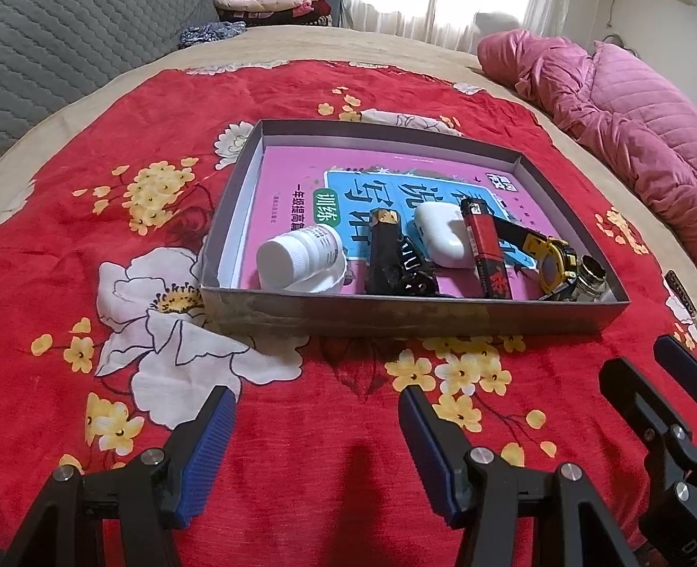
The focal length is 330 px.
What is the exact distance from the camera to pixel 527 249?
0.228 meters

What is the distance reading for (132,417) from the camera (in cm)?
12.1

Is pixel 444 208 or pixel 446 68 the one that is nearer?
pixel 444 208

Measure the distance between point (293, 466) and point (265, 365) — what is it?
5.6cm

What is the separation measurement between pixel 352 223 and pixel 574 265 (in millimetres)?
164

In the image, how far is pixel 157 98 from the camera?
41.2 centimetres

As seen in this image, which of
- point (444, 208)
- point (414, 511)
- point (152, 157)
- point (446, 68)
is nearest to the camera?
point (414, 511)

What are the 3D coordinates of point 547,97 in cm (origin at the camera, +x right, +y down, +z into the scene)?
(57.8, -53.7, 68.7)

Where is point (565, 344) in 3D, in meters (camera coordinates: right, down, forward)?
(0.163, 0.041, 0.199)

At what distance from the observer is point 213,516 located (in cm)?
10.5

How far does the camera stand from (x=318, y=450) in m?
0.137

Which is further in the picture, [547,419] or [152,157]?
[152,157]

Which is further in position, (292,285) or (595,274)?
(595,274)

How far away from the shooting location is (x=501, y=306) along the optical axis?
0.167m

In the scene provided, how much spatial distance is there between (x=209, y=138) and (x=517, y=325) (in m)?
0.337

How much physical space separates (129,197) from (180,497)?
0.873ft

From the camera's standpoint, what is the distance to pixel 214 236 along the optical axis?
0.176 m

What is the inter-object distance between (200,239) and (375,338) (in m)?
0.134

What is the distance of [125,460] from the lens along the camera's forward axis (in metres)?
0.106

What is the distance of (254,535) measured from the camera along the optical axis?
103 millimetres

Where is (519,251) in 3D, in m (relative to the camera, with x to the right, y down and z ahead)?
(0.144, -0.028, 0.246)

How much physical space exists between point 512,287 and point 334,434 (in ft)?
0.533

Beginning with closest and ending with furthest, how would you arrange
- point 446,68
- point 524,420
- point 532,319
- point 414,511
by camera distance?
point 414,511
point 524,420
point 532,319
point 446,68
